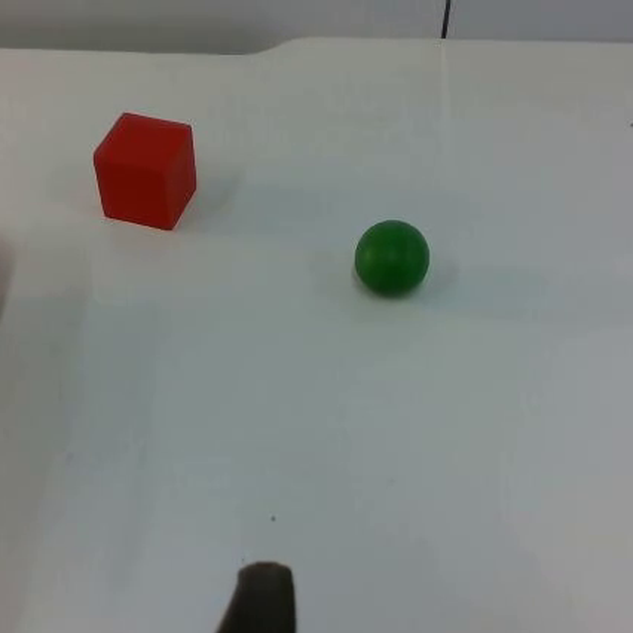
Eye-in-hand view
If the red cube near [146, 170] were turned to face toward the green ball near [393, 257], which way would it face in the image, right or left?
right

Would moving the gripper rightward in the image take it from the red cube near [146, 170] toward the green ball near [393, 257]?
yes

